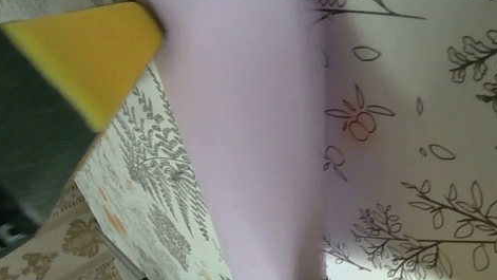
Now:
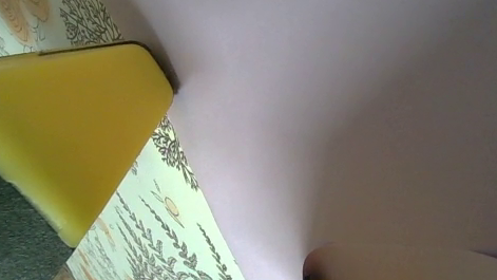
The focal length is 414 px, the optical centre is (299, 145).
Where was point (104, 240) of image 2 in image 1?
[108, 150]
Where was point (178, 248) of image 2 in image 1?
[142, 103]
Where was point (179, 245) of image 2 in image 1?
[141, 98]
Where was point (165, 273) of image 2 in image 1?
[142, 145]
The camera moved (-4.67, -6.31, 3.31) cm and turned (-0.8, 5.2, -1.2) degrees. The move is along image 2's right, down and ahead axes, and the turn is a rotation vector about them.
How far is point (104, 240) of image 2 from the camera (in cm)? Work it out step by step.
Match in image 1: (108, 150)
Lens distortion: small
With the camera's turn undone = (108, 150) rotated by (0.8, -5.2, 1.2) degrees = (60, 140)
Shift in y = 140 - 240 = -100 px
Pixels from centre = 140 - 145 = -5 px
Depth = (focal length × move down - pixels from centre × move ahead) / shift = (414 × (-6.31) - (-5) × 3.31) / (-100) = (-2612.34 - (-16.55)) / (-100) = -2595.79 / (-100) = 26.0 cm
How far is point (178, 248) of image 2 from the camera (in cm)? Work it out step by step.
Match in image 1: (142, 103)
Lens distortion: small
With the camera's turn undone = (142, 103) rotated by (0.8, -5.2, 1.2) degrees = (98, 92)
Shift in y = 92 - 248 = -156 px
Pixels from centre = 92 - 145 = -53 px
Depth = (focal length × move down - pixels from centre × move ahead) / shift = (414 × (-6.31) - (-53) × 3.31) / (-156) = (-2612.34 - (-175.43)) / (-156) = -2436.91 / (-156) = 15.6 cm
